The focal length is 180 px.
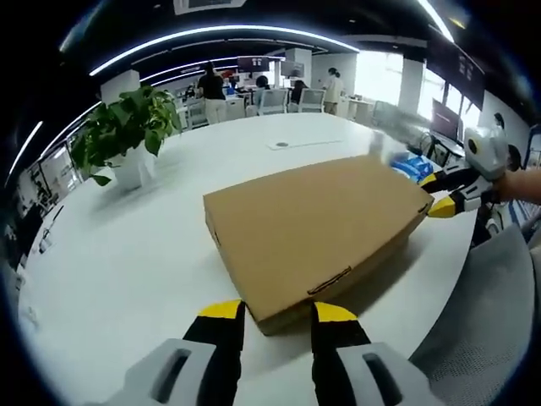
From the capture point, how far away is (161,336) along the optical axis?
0.494 feet

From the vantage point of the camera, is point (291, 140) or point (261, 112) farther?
point (261, 112)

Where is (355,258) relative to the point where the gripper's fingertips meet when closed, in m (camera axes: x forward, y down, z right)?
(0.003, -0.021, 0.062)

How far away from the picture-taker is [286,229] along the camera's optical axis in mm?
150

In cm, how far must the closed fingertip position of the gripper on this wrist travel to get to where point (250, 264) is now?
2.6

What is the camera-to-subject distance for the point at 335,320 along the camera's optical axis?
82 mm

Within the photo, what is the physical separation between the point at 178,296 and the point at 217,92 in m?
2.839

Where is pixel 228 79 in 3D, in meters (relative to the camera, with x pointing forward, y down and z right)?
(4.338, -4.682, -1.662)

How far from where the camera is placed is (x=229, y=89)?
401.7cm

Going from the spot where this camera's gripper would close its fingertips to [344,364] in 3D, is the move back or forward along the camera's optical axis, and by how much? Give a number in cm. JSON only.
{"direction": "back", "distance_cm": 7.8}

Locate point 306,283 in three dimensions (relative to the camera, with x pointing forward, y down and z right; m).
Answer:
(0.113, 0.042, 0.018)

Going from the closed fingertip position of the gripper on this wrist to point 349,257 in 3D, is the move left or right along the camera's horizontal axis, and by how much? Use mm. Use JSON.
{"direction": "right", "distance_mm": 57}

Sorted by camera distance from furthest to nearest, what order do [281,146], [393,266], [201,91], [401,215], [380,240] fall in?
[201,91], [281,146], [393,266], [401,215], [380,240]

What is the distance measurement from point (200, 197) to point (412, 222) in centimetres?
37.5

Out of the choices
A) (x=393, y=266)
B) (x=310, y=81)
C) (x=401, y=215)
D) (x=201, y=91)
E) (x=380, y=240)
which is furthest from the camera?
(x=310, y=81)

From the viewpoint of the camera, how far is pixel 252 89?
241.3 centimetres

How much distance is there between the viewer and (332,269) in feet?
0.398

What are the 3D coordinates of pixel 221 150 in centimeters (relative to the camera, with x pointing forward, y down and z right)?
(54.6, -23.8, -19.5)

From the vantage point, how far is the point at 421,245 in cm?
24.8

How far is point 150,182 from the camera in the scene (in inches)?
16.46

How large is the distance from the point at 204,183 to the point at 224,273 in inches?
9.87

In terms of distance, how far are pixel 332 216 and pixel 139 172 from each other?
0.523 meters

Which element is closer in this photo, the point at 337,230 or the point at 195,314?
the point at 337,230

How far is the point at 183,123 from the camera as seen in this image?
8.104ft

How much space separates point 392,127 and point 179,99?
5.504m

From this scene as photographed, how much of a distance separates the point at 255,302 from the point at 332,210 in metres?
0.111

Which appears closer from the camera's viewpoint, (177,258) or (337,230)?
(337,230)
